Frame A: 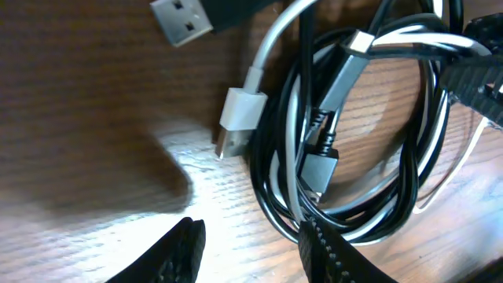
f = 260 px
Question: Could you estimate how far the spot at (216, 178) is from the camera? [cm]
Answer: 10.4 centimeters

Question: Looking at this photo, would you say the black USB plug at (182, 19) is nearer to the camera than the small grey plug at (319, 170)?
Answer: Yes

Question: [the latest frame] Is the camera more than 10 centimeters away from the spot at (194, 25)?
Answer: No

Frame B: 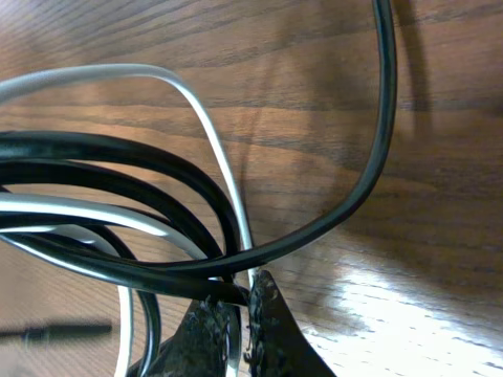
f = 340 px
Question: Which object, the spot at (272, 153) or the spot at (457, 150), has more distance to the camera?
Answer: The spot at (272, 153)

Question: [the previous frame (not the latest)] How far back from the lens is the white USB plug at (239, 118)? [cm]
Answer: 8.8 centimeters

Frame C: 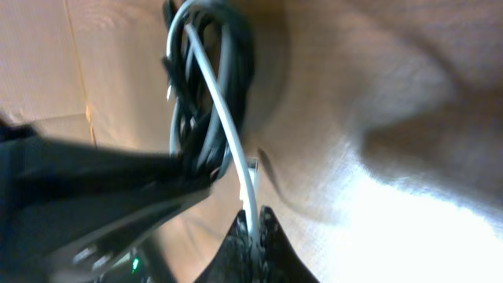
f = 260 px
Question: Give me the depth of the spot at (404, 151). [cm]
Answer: 9.0 centimeters

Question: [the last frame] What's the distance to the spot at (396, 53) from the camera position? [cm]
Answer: 8.6 centimeters

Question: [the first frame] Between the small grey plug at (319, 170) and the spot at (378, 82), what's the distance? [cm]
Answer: 5.3 centimeters

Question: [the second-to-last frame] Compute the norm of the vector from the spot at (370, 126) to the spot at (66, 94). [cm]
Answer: 21.4 centimeters

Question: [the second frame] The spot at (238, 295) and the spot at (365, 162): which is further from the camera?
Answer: The spot at (365, 162)

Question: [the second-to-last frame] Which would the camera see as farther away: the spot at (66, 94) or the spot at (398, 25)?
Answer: The spot at (66, 94)

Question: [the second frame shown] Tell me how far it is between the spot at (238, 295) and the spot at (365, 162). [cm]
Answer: 5.8 centimeters

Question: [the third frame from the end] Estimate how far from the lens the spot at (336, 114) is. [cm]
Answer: 10.0 centimeters

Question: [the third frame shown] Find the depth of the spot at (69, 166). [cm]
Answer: 10.7 centimeters

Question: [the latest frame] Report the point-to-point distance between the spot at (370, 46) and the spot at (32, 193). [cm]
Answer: 14.0 centimeters

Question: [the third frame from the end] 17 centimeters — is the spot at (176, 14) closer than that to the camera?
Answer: Yes

